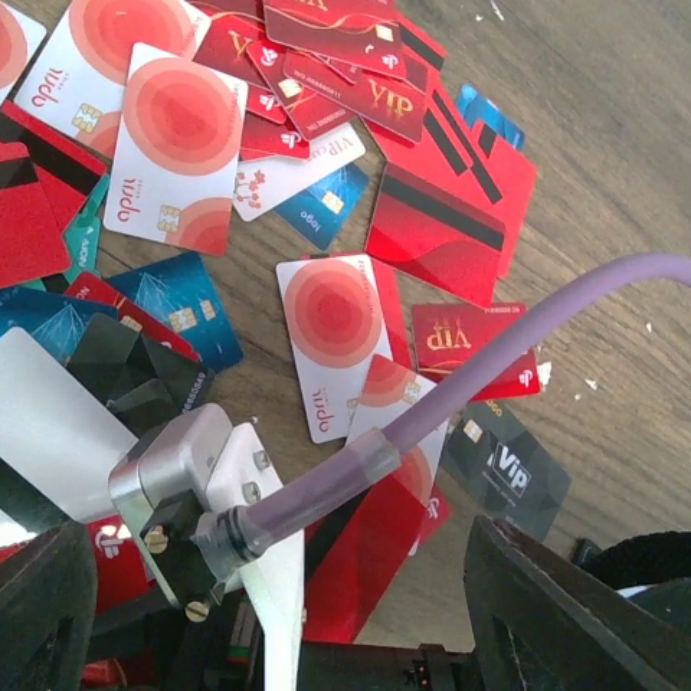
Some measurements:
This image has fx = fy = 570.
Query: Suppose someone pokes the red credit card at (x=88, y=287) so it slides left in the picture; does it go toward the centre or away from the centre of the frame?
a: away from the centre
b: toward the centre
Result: a
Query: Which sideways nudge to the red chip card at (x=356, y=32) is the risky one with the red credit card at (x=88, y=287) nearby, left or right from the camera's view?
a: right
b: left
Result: b
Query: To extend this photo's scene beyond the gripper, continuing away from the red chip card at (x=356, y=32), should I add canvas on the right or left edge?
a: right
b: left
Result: b
